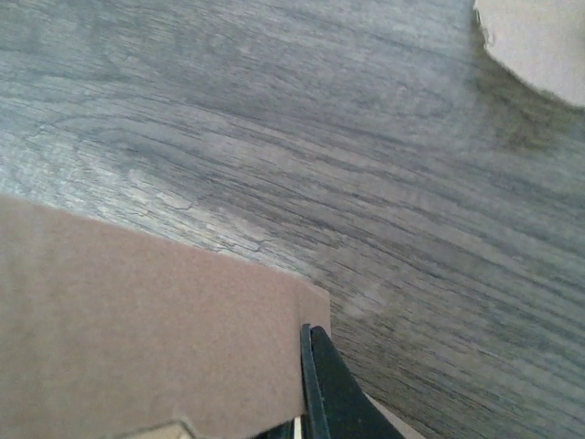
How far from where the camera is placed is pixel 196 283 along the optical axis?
0.061 metres

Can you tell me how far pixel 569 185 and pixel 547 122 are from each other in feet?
0.095

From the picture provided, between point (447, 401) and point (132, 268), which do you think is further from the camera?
point (447, 401)

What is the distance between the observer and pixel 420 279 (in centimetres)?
15.2

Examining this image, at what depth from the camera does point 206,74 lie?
0.663 feet

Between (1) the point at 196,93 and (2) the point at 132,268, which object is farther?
(1) the point at 196,93

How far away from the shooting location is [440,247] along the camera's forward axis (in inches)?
6.00

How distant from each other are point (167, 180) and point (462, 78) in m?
0.157

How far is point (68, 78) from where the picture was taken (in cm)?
22.9

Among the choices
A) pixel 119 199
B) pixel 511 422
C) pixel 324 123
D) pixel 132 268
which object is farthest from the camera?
pixel 119 199

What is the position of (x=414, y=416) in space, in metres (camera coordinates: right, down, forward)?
(0.050, 0.079, 0.142)

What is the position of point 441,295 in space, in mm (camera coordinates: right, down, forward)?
(63, 32, 149)

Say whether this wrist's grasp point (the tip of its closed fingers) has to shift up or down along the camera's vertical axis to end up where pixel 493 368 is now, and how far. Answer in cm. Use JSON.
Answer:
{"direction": "down", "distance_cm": 2.4}

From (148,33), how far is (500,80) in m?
0.200

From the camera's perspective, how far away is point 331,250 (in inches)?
6.46

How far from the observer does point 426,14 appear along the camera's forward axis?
0.575 feet

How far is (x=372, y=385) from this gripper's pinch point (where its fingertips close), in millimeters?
72

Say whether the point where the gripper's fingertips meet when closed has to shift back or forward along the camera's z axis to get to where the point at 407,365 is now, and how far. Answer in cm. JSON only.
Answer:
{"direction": "forward", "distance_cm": 5.1}

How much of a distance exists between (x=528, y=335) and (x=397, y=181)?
0.264 feet

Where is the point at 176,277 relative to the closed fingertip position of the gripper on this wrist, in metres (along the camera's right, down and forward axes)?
(-0.020, -0.025, -0.037)

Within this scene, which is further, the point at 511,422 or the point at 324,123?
the point at 324,123

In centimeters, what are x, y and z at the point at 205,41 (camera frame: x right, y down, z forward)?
(-5.0, -10.4, 20.7)

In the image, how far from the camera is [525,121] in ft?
0.504

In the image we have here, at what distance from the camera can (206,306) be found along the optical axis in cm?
6.0

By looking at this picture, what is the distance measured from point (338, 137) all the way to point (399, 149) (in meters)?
0.030

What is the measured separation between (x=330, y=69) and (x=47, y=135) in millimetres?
181

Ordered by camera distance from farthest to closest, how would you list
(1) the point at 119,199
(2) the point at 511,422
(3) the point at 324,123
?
(1) the point at 119,199, (3) the point at 324,123, (2) the point at 511,422
